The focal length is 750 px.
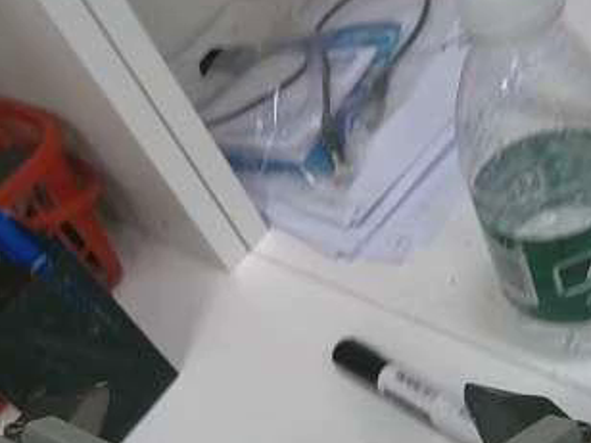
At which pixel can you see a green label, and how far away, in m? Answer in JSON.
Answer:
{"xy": [553, 211], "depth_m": 0.273}

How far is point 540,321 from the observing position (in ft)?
1.045

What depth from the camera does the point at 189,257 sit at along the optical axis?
0.491 m

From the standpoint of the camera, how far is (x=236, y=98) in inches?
20.28

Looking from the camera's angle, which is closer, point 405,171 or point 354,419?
point 354,419

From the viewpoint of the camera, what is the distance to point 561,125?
25.4 centimetres

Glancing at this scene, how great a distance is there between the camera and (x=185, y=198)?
1.393 feet

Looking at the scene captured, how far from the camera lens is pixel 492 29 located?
24.0 centimetres

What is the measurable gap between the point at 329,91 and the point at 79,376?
0.242 meters

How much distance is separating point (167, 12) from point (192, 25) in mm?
29

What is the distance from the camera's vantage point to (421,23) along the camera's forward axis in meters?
0.543

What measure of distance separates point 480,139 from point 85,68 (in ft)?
0.654

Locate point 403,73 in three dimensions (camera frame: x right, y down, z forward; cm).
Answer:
(7.2, -9.9, 50.9)

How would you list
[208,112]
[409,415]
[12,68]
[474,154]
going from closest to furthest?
[474,154] < [409,415] < [12,68] < [208,112]

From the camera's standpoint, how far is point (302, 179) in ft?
1.526

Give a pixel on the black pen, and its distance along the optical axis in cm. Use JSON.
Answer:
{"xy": [409, 386], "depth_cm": 33.8}

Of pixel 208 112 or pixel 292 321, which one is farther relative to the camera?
pixel 208 112

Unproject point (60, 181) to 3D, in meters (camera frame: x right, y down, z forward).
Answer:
(-0.139, -0.024, 0.439)

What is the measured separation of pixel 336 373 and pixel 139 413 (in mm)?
113
